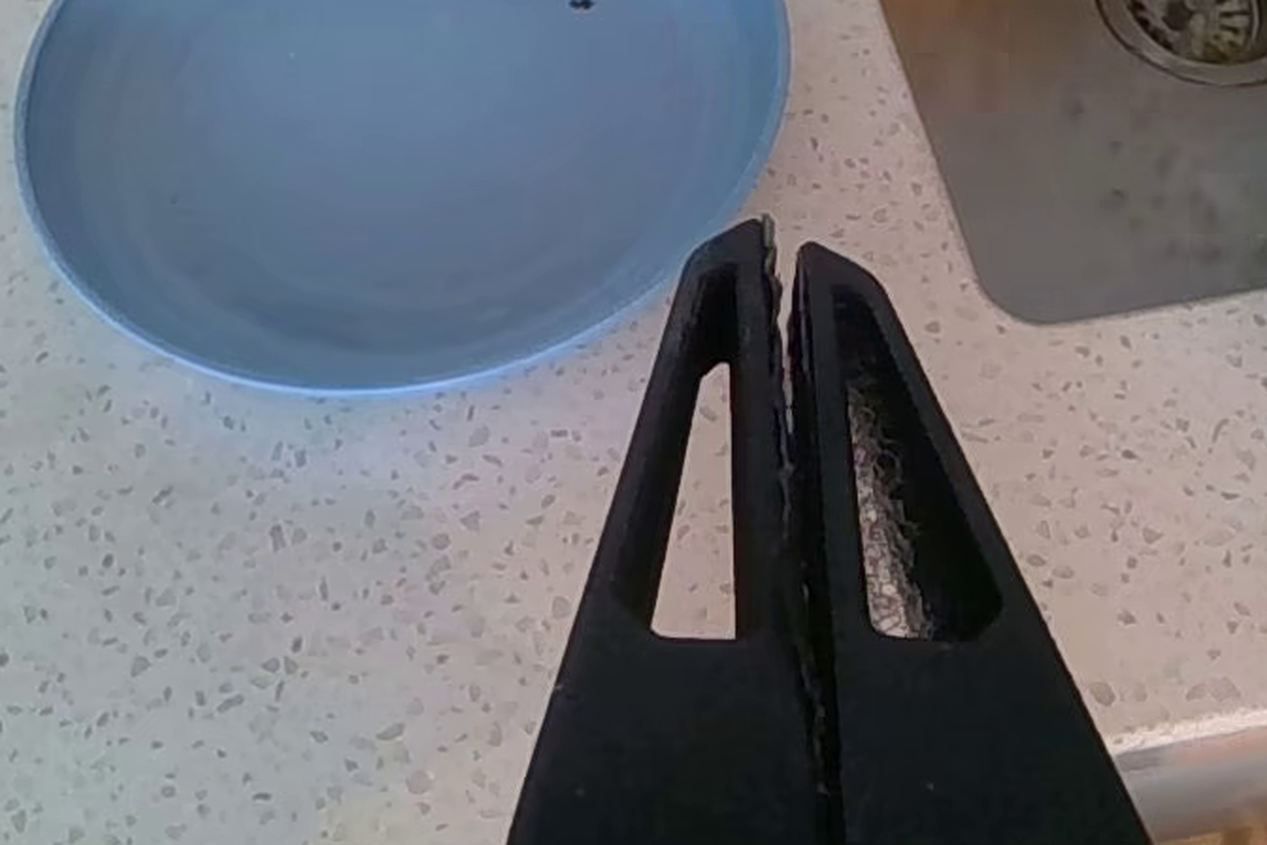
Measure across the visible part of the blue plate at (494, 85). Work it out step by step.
Physical size ≈ 20.0 cm
Edges: (16, 148), (788, 47)
Apparent size = √((788 - 16)² + (148 - 47)²) = 779 px
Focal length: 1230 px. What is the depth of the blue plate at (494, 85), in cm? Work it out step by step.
Depth = focal length × physical size / apparent size = 1230 × 20.0 / 779 = 31.6 cm
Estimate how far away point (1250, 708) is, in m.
0.261
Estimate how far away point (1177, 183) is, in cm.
59.6
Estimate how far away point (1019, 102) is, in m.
0.623
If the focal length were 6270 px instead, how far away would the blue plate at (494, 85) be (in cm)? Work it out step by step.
Depth = focal length × physical size / apparent size = 6270 × 20.0 / 779 = 161.0 cm
